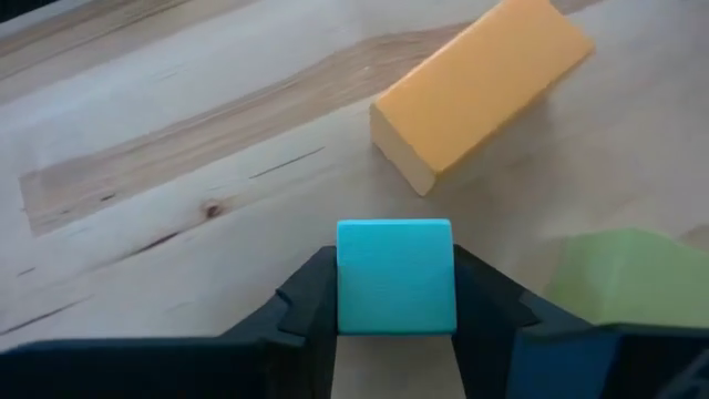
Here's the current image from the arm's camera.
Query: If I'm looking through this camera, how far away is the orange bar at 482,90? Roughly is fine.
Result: Approximately 10 cm.
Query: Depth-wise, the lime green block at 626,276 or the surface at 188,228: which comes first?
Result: The lime green block at 626,276.
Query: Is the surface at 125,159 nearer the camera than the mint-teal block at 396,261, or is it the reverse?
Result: The mint-teal block at 396,261.
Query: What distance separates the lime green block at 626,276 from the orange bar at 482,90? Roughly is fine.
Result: Approximately 6 cm.
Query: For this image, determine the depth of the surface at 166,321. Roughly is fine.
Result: Approximately 12 cm.
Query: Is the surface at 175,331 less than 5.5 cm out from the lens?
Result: No.
